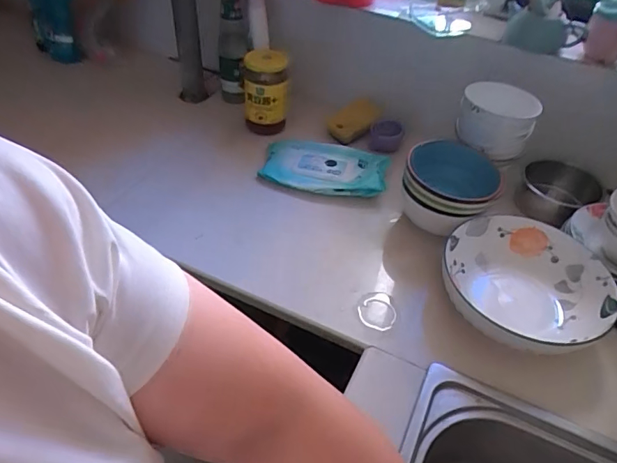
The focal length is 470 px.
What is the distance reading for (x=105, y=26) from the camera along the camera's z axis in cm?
102.9

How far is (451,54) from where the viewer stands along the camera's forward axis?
86.1cm

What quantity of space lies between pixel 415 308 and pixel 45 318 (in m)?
0.560

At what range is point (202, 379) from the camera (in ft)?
0.788

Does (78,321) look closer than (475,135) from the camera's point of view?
Yes

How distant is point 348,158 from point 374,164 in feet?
0.169

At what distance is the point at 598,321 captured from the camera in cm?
62.0

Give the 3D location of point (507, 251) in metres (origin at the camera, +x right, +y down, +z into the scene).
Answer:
(0.319, 0.032, 0.737)

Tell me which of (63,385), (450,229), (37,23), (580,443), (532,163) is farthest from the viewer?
(37,23)

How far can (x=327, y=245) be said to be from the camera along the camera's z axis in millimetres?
749

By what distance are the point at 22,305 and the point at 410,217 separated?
0.652 m

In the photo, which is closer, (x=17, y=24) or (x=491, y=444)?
(x=491, y=444)

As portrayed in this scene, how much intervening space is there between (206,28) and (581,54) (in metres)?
0.688

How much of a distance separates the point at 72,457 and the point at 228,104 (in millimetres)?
969

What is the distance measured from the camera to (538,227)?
71.3cm

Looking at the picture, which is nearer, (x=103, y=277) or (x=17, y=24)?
(x=103, y=277)

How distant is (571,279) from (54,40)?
1.161 metres

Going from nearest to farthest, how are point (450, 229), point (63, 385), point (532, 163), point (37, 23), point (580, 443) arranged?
point (63, 385) < point (580, 443) < point (450, 229) < point (532, 163) < point (37, 23)

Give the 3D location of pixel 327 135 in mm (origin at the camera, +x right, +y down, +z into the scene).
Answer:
(41, -207, 1003)

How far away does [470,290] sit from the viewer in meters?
0.698

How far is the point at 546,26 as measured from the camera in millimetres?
771

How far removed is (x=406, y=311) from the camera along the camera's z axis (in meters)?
0.670

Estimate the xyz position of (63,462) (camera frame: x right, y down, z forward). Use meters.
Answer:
(-0.095, 0.090, 0.183)
